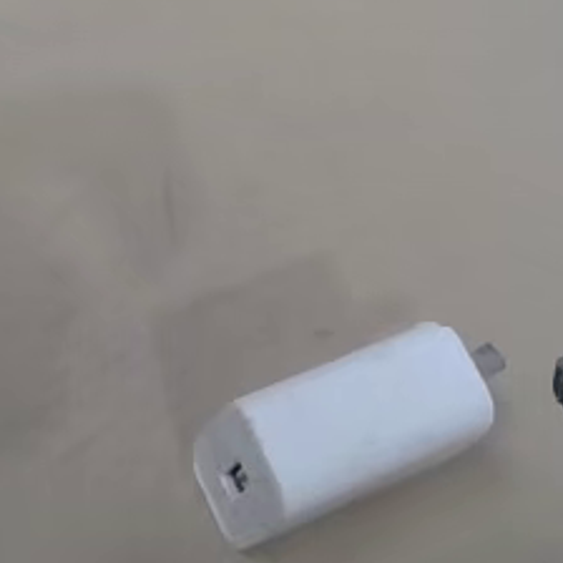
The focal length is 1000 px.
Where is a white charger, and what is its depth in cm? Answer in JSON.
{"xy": [373, 418], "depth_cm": 17.6}
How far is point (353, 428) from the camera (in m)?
0.174
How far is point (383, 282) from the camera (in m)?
0.225
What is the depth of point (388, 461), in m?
0.177
